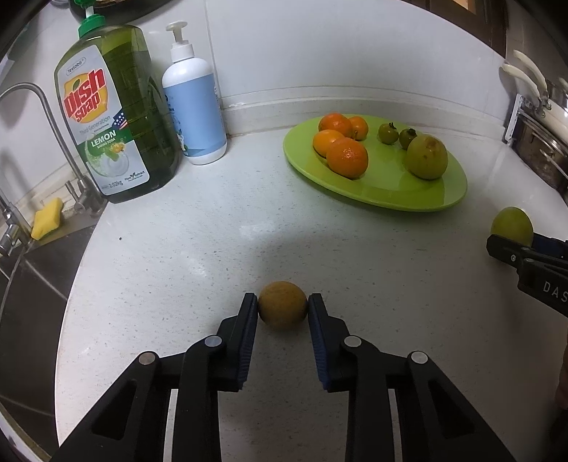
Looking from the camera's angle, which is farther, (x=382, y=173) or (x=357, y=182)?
(x=382, y=173)

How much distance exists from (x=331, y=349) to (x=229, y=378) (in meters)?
0.039

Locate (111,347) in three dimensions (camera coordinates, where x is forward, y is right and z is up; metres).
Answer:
(0.110, -0.126, -0.083)

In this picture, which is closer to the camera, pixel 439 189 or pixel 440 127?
pixel 439 189

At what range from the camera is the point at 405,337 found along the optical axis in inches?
4.32

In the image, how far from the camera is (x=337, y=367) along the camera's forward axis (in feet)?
0.217

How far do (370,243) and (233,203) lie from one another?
125mm

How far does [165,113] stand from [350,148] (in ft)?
0.741

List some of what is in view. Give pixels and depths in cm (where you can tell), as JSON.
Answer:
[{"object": "faucet", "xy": [53, 124]}, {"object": "white pump bottle", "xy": [195, 105], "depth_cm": 20.1}, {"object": "yellow sponge", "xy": [48, 218]}, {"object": "small yellow-brown round fruit", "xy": [282, 310], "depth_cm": 10.9}, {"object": "green dish soap bottle", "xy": [113, 119], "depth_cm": 15.5}]

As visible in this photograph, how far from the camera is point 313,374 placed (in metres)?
0.102

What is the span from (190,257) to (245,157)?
15.2 cm

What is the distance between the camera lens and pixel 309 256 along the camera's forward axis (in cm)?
15.7

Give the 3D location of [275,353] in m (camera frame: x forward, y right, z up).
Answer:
(0.112, -0.004, -0.068)

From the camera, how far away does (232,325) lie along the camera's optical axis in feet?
0.287

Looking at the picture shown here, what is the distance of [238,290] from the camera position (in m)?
0.142

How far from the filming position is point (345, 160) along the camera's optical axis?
0.188m

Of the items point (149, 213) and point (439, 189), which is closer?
point (439, 189)

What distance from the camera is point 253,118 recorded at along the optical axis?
0.302 m
